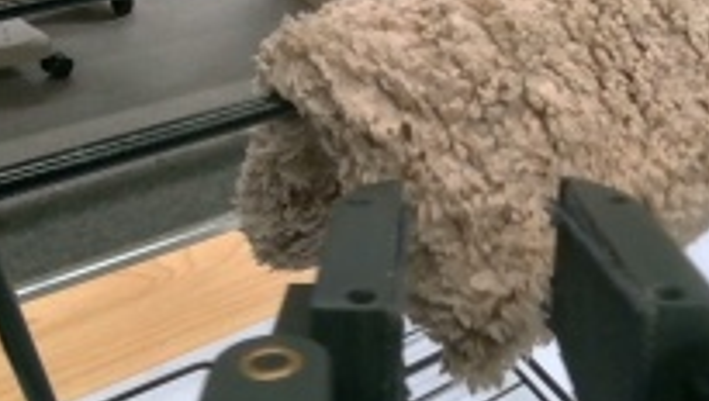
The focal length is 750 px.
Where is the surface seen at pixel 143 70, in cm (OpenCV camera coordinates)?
(-48.8, -30.2, 178.1)

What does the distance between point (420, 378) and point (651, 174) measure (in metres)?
0.289

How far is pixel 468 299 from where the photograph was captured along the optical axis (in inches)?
4.04

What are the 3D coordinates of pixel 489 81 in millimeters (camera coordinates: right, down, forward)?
(22, -20, 122)

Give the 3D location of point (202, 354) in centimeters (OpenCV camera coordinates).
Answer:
(-8.2, 8.3, 41.3)

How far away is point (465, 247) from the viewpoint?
102 millimetres

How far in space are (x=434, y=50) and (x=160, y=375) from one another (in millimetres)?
331

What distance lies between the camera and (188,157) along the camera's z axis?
61.57 inches

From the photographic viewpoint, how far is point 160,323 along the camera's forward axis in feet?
1.466

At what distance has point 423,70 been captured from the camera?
11.5 cm

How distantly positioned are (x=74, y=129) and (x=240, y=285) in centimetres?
124.6

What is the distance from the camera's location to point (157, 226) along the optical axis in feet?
4.600

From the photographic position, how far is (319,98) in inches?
4.06

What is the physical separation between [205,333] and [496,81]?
0.351m

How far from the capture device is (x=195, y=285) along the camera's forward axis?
0.473 m

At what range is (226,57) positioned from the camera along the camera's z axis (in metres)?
1.853

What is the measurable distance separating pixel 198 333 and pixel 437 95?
35.6cm
